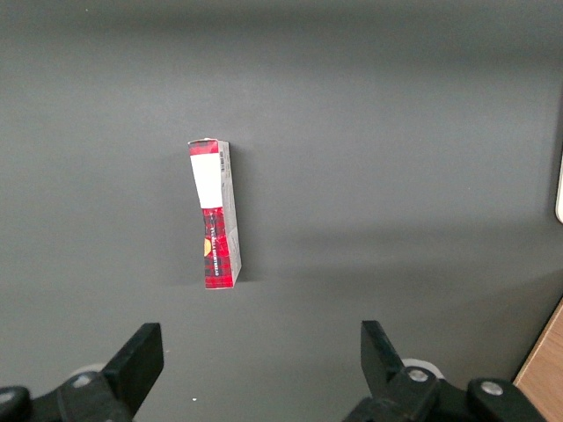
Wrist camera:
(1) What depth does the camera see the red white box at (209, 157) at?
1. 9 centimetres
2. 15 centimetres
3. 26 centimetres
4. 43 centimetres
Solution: 4. 43 centimetres
